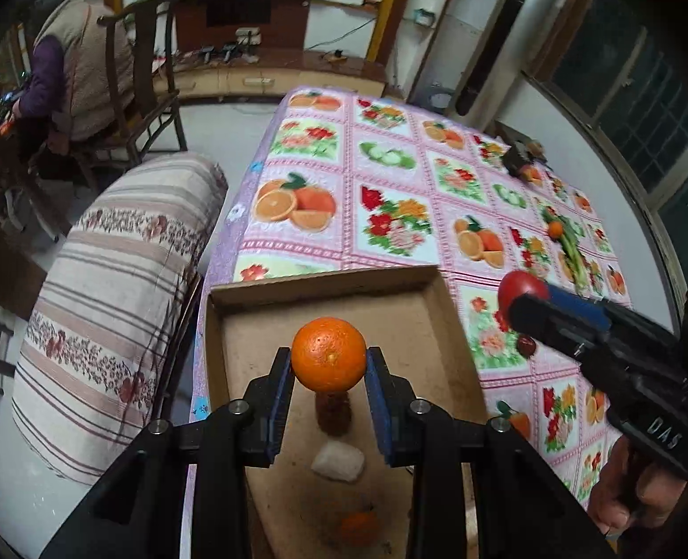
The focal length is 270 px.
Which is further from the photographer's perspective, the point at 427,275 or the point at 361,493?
the point at 427,275

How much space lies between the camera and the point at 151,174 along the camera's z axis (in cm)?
49.9

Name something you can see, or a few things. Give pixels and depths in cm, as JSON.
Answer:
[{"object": "cardboard box", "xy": [324, 285], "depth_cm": 22.2}]

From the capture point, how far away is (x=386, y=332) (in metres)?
0.243

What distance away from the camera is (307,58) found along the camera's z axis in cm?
150.4

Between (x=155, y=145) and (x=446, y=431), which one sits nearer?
(x=446, y=431)

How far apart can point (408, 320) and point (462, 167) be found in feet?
1.025

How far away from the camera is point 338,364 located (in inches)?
4.11

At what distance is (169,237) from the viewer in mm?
441

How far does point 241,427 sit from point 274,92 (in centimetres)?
203.8

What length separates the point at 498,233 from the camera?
35.5 centimetres

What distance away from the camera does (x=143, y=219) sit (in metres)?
0.429

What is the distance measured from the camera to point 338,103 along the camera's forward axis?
1.339 feet

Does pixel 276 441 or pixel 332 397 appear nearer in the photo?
pixel 276 441

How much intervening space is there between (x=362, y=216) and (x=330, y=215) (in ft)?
0.122

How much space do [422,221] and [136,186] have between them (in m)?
0.610

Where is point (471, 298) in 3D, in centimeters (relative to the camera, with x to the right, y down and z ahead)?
(14.7, 2.1, 29.0)

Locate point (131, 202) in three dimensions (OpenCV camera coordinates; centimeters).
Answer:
(-45.7, -17.3, 44.3)
